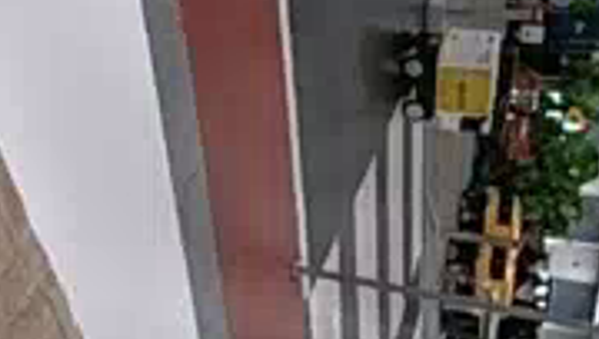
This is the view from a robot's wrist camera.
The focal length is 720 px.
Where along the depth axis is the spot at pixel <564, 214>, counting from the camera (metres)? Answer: 10.15 m
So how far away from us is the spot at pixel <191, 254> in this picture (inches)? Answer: 96 in
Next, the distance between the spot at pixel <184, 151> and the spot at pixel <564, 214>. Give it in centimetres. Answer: 874 cm
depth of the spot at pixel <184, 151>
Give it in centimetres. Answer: 231 cm
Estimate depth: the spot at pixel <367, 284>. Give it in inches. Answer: 138 in
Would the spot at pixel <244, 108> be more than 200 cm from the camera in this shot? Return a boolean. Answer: true
